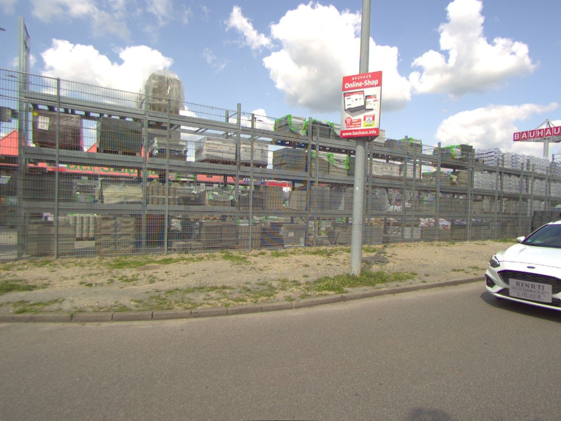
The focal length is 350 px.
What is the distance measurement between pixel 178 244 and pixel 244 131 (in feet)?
13.1

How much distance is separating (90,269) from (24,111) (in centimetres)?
511

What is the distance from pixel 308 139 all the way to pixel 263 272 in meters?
5.95

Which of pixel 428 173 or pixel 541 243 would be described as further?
pixel 428 173

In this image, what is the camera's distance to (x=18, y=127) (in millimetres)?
8181

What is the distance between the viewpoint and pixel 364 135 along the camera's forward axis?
24.5 ft

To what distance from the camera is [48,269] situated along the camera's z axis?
694 centimetres

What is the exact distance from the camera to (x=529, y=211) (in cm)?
1928

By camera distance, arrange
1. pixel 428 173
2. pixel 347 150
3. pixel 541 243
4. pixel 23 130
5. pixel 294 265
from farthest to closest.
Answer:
pixel 428 173, pixel 347 150, pixel 23 130, pixel 294 265, pixel 541 243

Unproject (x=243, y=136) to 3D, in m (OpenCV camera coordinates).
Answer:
(-1.32, -2.53, 12.28)

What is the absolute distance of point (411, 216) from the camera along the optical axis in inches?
571

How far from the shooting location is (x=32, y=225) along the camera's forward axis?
331 inches

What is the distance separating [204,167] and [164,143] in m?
1.33

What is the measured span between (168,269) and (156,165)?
3.58 meters

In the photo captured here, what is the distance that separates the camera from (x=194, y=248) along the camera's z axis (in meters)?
10.1

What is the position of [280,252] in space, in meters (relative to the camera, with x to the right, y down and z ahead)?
(0.00, 1.19, 10.24)

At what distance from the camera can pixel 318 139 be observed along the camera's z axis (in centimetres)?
1250

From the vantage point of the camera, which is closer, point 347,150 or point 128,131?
point 128,131

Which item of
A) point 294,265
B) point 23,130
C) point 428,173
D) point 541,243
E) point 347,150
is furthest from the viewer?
point 428,173

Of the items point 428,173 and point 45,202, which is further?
point 428,173

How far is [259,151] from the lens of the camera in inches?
447

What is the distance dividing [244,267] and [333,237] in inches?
273

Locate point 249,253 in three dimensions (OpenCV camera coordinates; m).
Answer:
(-0.91, 1.18, 9.90)
